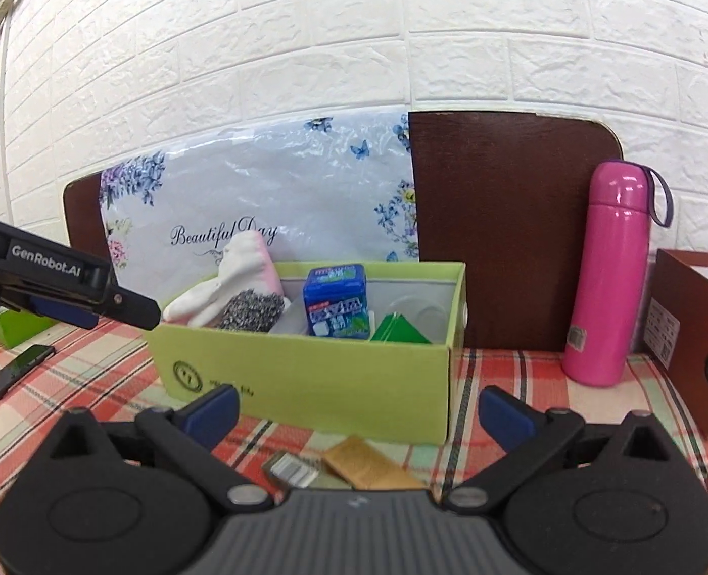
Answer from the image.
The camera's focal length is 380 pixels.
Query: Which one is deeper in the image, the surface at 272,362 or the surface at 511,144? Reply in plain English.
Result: The surface at 511,144, I'd say.
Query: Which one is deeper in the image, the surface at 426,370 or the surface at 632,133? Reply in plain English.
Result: The surface at 632,133, I'd say.
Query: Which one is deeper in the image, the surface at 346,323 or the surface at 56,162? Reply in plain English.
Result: The surface at 56,162, I'd say.
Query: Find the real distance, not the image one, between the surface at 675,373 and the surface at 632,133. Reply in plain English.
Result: Straight line: 242mm.
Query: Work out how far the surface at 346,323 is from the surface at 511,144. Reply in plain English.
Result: Just about 227mm.
